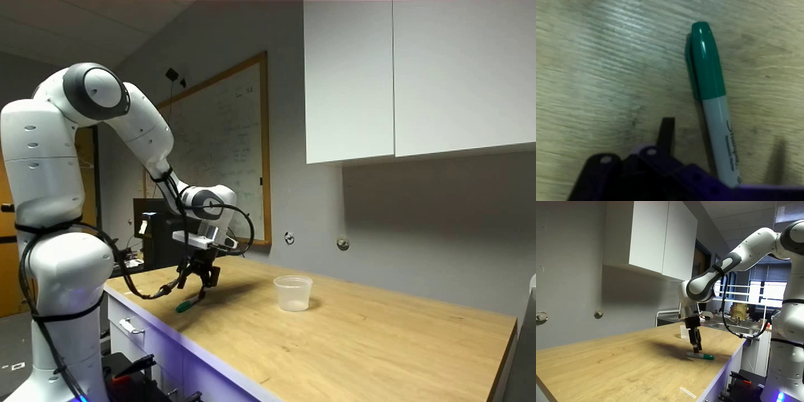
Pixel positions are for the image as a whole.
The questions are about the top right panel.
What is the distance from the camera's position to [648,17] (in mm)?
186

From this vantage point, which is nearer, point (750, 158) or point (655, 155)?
point (655, 155)

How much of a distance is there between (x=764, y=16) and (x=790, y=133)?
9.2 centimetres

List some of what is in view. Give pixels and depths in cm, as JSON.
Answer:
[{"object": "marker", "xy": [715, 101], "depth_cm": 17.1}]

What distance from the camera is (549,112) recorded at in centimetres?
17.8

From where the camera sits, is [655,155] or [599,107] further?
[599,107]

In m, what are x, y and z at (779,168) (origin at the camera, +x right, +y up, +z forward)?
(0.084, -0.053, 0.193)

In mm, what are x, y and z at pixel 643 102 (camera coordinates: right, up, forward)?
(-19, -1, 184)

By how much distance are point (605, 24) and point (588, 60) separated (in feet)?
0.090

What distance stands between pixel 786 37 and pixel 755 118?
2.65 inches

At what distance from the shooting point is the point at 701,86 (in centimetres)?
17.3

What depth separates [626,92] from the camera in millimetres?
183

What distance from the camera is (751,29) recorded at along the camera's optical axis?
193 mm

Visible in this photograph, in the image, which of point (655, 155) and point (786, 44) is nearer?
point (655, 155)

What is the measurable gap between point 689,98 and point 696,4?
0.225 ft

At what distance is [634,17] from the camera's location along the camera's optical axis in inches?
7.28

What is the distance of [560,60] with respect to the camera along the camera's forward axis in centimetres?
18.0

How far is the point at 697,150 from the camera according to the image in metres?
0.187
